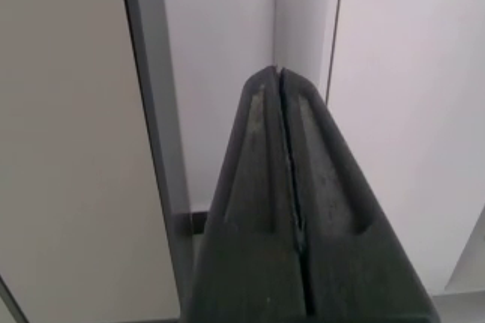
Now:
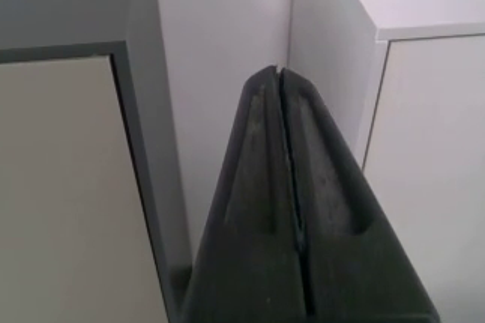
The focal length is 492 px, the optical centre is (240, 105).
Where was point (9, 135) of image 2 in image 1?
[34, 24]
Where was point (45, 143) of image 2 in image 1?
[63, 32]
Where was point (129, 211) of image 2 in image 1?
[132, 103]
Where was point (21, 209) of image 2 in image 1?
[40, 99]
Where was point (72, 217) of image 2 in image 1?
[83, 107]
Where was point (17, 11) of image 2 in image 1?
out of view
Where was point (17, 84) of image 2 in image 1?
out of view
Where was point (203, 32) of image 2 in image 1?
out of view
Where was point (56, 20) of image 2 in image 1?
out of view
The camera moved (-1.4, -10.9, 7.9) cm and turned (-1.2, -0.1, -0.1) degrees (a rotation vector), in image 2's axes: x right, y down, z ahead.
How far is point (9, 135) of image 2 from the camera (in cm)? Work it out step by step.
In image 1: (34, 24)
Lens distortion: small
With the camera's turn undone = (34, 24) rotated by (1.2, 0.1, 0.1) degrees = (34, 13)
Parallax in y = 13 - 135 = -122 px
Pixels from centre = 13 - 105 = -92 px
Depth = (focal length × move down - pixels from centre × move ahead) / parallax = (492 × (-10.9) - (-92) × 7.9) / (-122) = (-5362.8 - (-726.8)) / (-122) = -4636 / (-122) = 38.0 cm
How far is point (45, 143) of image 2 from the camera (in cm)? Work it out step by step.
In image 1: (63, 32)
Lens distortion: small
With the camera's turn undone = (63, 32) rotated by (1.2, 0.1, 0.1) degrees = (64, 21)
Parallax in y = 21 - 143 = -122 px
Pixels from centre = 21 - 105 = -84 px
Depth = (focal length × move down - pixels from centre × move ahead) / parallax = (492 × (-10.9) - (-84) × 7.9) / (-122) = (-5362.8 - (-663.6)) / (-122) = -4699.2 / (-122) = 38.5 cm
